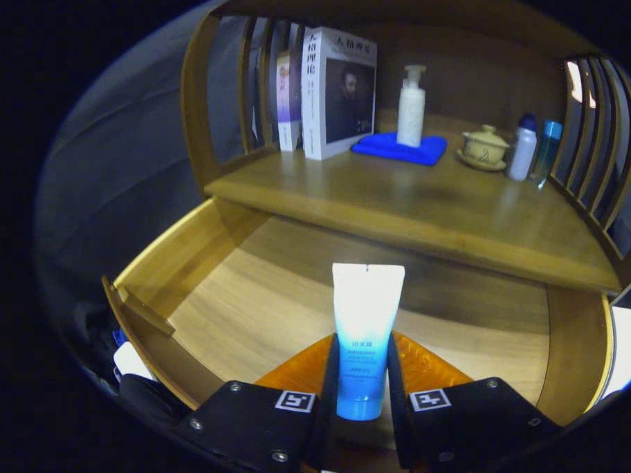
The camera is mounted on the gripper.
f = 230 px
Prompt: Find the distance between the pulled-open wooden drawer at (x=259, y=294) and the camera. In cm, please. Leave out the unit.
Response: 27.0

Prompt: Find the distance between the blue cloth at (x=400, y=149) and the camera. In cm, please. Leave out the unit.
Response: 31.5

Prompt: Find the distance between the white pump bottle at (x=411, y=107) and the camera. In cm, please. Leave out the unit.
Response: 29.7

